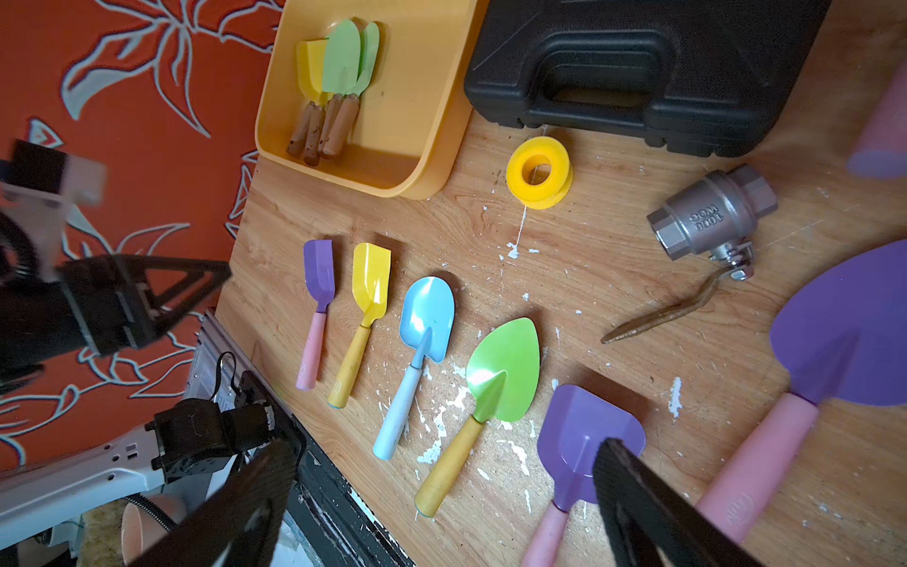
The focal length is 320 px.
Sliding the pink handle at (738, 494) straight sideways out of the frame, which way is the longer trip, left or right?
left
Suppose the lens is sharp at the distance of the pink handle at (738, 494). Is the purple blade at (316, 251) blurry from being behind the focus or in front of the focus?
behind the focus
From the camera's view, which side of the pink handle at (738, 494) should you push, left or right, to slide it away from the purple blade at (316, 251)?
left
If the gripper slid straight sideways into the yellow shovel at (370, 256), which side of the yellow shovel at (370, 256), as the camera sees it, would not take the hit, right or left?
left
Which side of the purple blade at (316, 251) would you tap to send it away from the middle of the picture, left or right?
right
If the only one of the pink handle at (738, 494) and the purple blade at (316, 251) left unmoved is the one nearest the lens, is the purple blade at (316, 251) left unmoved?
no
